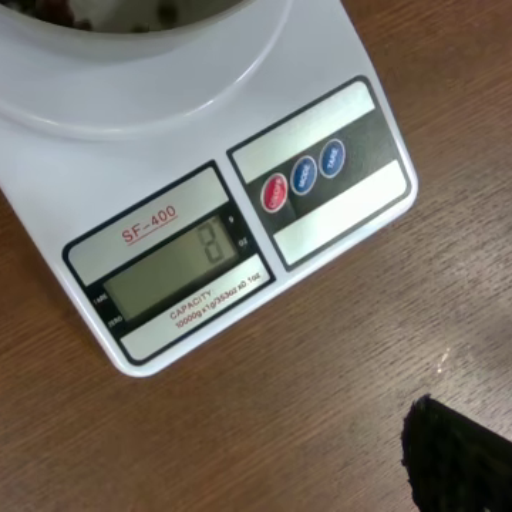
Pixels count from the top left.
### How much approach distance remains between the fingertips and the scale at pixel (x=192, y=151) in inches? No need to be exact. Don't use digits.
Four inches

